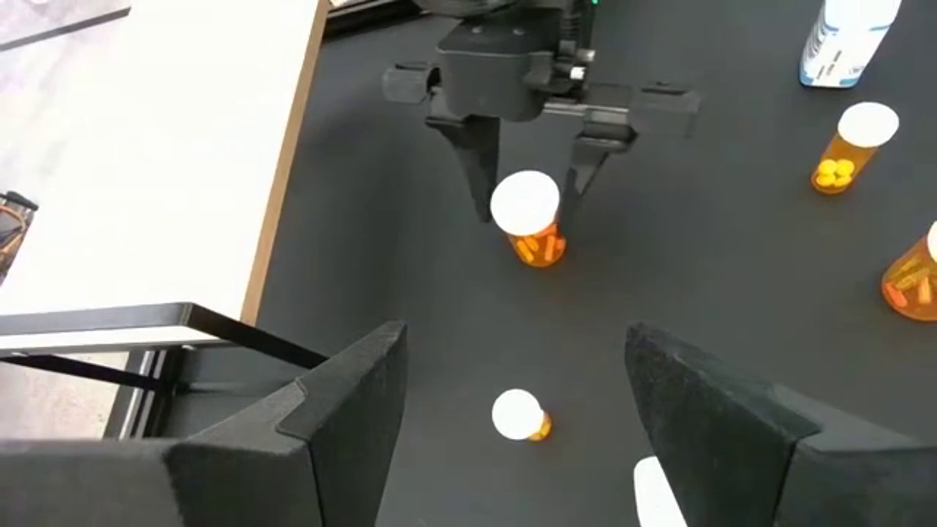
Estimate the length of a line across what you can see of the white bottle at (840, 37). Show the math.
Actual size ~ 4.1 cm
Edge pixels: (814, 26), (874, 52)
Size in the image = sqrt((874 - 814)**2 + (52 - 26)**2) = 65 px
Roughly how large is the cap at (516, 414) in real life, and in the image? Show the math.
Actual size ~ 2.7 cm
Edge pixels: (504, 392), (529, 437)
Size in the image = sqrt((529 - 504)**2 + (437 - 392)**2) = 51 px
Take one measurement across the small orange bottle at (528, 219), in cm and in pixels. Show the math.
Actual size ~ 3.6 cm
Edge pixels: (498, 223), (555, 216)
Size in the image = sqrt((555 - 498)**2 + (223 - 216)**2) = 57 px
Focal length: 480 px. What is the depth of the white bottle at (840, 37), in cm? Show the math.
Depth = focal length * actual size / size in the image = 480 * 4.1 / 65 = 30.3 cm
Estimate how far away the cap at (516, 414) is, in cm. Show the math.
Depth = focal length * actual size / size in the image = 480 * 2.7 / 51 = 25.4 cm
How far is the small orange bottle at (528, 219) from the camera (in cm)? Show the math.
Depth = focal length * actual size / size in the image = 480 * 3.6 / 57 = 30.3 cm
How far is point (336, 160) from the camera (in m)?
0.47
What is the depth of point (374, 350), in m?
0.09
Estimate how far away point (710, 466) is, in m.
0.07
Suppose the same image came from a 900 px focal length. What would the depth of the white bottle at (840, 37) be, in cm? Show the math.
Depth = focal length * actual size / size in the image = 900 * 4.1 / 65 = 56.8 cm
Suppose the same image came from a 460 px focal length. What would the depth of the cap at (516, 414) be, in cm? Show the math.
Depth = focal length * actual size / size in the image = 460 * 2.7 / 51 = 24.4 cm
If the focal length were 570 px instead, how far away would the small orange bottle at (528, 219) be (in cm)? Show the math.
Depth = focal length * actual size / size in the image = 570 * 3.6 / 57 = 36.0 cm
